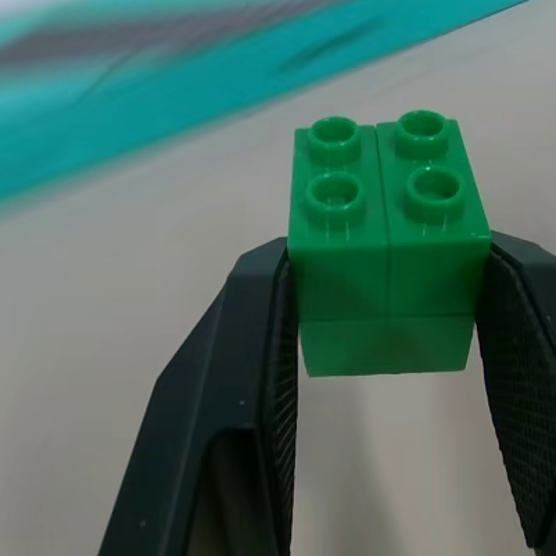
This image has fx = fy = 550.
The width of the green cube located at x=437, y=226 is 0.016 metres.
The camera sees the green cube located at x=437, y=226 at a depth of 0.086 metres.
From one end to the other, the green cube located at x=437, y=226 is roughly 0.037 metres.
